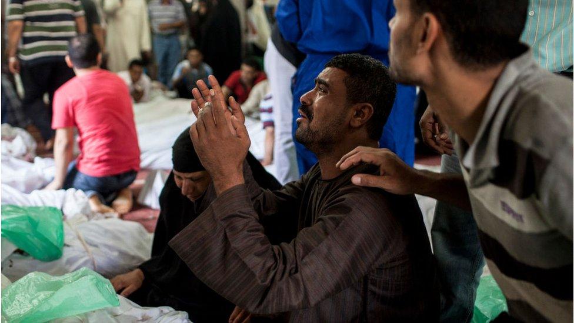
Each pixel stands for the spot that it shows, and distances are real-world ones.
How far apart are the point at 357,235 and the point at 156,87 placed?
6223 mm

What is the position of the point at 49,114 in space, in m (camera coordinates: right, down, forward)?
(-1.99, -0.39, 5.01)

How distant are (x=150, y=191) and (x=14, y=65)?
80.6 inches

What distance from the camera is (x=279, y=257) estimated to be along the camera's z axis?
114 centimetres

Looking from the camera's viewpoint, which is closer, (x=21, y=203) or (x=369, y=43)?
(x=369, y=43)

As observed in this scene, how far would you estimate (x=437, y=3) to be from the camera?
0.88m

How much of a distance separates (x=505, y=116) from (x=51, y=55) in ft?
14.0

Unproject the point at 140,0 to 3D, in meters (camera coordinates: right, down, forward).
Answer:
(-1.72, -1.89, 7.03)

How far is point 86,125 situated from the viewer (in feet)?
11.3

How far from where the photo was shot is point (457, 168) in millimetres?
1514

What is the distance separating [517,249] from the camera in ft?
2.98

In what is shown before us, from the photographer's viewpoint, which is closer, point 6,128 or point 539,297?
point 539,297

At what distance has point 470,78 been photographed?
90cm

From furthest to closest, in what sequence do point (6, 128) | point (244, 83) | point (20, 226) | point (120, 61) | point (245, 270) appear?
point (120, 61) → point (244, 83) → point (6, 128) → point (20, 226) → point (245, 270)

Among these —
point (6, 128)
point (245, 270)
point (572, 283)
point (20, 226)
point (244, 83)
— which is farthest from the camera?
point (244, 83)

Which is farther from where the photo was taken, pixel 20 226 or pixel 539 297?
pixel 20 226

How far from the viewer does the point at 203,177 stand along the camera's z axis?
6.92 feet

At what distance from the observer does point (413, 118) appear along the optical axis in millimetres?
2561

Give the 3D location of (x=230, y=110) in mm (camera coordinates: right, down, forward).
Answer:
(-130, -117, 1373)

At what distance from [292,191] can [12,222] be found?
46.3 inches

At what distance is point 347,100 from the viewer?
1.48 m

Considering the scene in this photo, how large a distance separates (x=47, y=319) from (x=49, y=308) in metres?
0.03

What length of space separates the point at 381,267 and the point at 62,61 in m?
3.94
